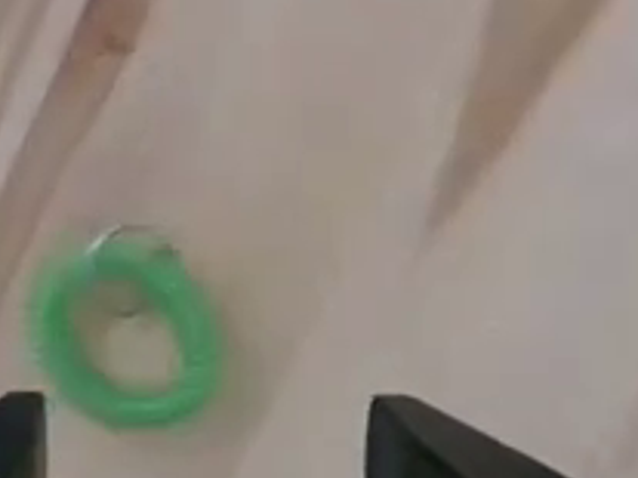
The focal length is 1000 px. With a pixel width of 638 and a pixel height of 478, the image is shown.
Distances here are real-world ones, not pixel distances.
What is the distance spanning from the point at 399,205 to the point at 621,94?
6.5 centimetres

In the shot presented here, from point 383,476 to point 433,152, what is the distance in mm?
183

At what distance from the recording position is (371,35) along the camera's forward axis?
26.9 centimetres

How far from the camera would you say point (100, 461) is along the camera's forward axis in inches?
10.34

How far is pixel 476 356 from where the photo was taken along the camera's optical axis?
281 millimetres

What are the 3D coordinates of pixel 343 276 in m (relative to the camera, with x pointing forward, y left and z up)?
(0.273, -0.005, -0.010)

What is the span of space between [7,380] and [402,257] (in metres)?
0.110

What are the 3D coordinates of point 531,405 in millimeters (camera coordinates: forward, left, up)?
(286, -55, -45)

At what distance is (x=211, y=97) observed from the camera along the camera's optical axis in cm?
26.2

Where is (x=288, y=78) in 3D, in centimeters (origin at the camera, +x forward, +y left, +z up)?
(26.6, 0.9, 4.2)

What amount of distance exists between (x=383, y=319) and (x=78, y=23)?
11.2 centimetres

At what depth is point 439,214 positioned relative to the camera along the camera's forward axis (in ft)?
0.907

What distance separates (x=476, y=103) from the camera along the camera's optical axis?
0.276 m

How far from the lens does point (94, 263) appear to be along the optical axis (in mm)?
258

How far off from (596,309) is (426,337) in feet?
0.151

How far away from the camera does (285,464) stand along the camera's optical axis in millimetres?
273

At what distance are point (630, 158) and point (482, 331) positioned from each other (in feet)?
0.195

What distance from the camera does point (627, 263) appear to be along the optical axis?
288 mm
